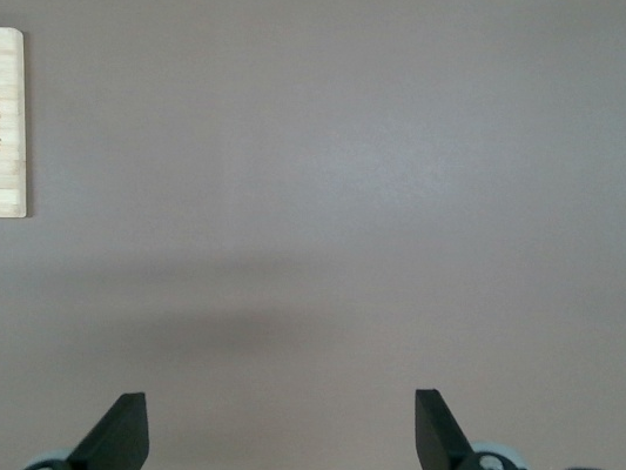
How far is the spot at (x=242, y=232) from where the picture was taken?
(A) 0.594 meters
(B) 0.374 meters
A
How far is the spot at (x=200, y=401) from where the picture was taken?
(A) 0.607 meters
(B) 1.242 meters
A
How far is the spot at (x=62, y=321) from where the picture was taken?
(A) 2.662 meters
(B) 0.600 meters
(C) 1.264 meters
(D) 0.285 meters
B
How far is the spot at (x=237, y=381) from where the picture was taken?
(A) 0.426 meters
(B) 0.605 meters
B
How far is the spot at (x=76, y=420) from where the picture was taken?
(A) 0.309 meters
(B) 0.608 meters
B
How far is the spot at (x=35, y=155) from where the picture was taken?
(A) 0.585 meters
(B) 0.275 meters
A
